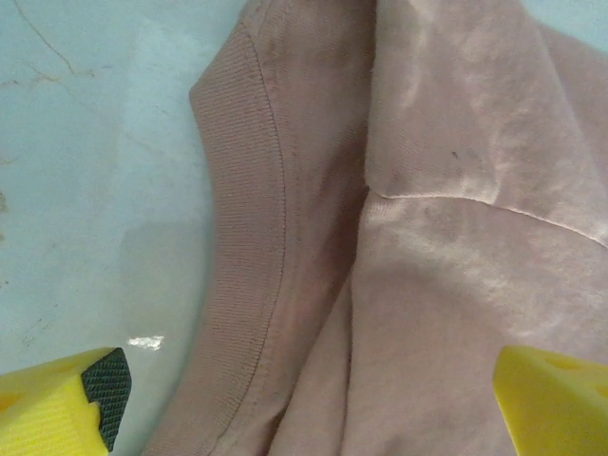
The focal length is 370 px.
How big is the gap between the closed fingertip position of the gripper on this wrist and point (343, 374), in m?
0.04

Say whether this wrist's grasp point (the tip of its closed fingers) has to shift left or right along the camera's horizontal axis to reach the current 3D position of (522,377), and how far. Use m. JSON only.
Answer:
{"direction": "right", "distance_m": 0.047}

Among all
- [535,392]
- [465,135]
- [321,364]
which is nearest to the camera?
[535,392]

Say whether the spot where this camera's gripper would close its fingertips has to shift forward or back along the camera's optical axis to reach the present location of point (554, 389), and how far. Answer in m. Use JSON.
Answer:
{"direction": "back", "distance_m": 0.021}

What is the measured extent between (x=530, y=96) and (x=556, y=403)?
9.0 centimetres

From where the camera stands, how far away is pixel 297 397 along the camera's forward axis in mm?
125

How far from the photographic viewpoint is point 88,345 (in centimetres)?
12.0

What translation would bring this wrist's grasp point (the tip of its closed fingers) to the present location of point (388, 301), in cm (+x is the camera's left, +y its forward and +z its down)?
(-2.4, 2.3, -1.2)

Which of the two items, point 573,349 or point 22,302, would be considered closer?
point 22,302

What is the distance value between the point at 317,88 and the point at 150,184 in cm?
5.9

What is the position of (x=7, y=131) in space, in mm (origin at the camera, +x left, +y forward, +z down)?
(86, 106, -28)

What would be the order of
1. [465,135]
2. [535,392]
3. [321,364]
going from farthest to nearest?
[321,364]
[465,135]
[535,392]

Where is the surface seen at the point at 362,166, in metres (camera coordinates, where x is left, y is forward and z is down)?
(-0.019, 0.120, -0.020)

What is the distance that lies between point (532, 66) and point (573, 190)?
1.70 inches

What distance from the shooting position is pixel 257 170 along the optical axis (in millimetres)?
116

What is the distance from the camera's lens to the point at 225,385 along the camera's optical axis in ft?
0.41

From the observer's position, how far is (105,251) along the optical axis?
0.380 feet

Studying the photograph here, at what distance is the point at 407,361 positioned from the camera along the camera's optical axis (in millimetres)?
122

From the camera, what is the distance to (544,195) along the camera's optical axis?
122mm

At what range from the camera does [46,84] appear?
0.11 m

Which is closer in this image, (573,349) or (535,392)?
(535,392)

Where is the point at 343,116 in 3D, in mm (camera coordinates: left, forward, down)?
(-12, 117, -35)

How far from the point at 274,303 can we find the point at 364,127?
0.06 meters

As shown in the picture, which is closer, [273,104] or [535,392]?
[535,392]

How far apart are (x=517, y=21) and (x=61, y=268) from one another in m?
0.16

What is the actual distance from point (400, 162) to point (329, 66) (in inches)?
1.63

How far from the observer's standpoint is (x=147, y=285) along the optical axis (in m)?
0.12
